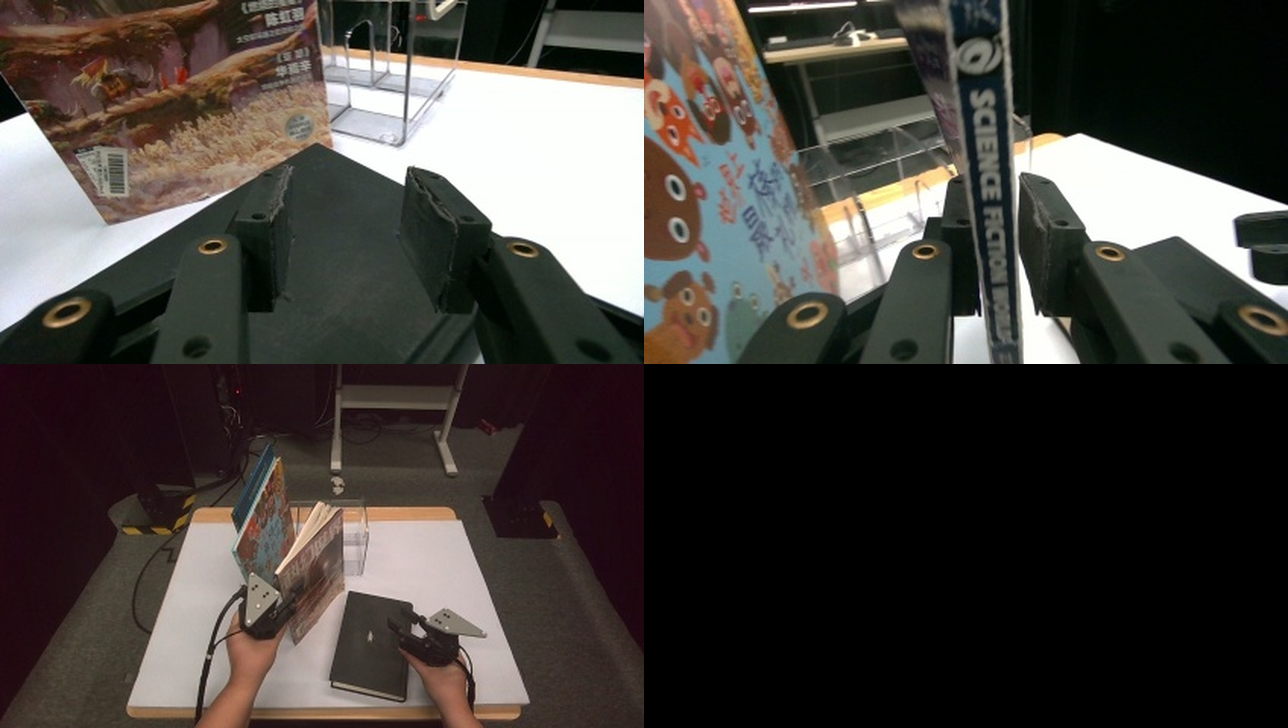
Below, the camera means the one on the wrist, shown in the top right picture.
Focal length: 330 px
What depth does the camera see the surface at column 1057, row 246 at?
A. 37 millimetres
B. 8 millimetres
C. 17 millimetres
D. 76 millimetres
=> D
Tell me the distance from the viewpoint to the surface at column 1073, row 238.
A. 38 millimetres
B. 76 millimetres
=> B
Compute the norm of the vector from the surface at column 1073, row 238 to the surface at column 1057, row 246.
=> 4 millimetres
